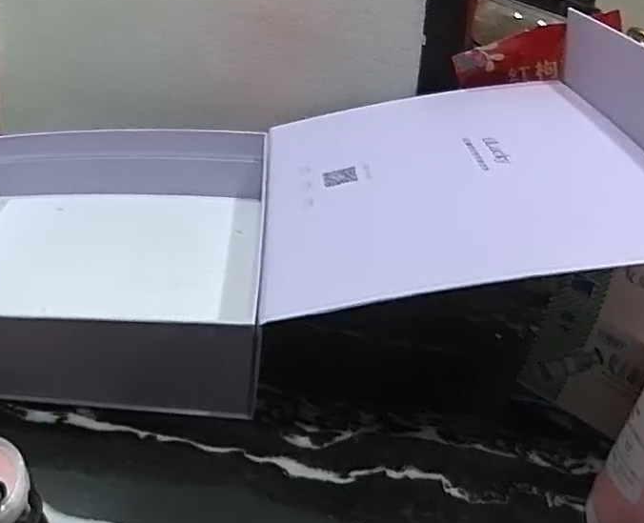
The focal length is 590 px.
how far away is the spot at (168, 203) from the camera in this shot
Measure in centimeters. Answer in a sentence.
From where the picture was taken, the spot at (168, 203) is about 42.9 cm away.
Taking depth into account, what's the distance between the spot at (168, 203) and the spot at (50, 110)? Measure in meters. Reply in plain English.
Straight-line distance, the spot at (168, 203) to the spot at (50, 110): 0.143 m.
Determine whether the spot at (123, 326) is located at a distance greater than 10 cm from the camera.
Yes.
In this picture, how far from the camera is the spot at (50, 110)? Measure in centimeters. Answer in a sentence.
The z-distance from the camera to the spot at (50, 110) is 45.2 cm.
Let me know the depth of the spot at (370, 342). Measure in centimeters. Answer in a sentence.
Relative to the camera, the spot at (370, 342) sits at a depth of 33.0 cm.
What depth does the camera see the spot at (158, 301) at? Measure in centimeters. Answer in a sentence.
In camera coordinates, the spot at (158, 301) has a depth of 33.2 cm.
